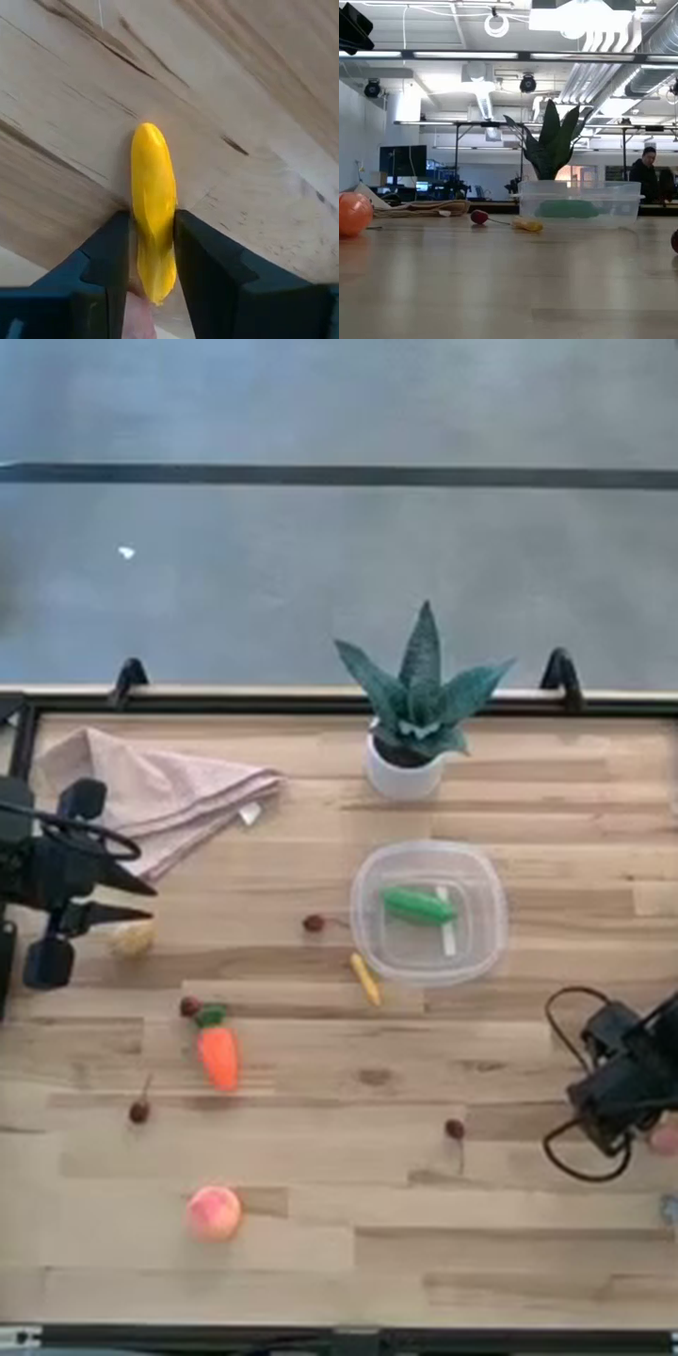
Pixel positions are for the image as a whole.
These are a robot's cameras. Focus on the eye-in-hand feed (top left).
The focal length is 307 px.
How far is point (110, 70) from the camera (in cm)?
8.9
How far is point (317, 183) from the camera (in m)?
0.107
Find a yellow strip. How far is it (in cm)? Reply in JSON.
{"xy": [152, 205], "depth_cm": 9.9}
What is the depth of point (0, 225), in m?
0.113
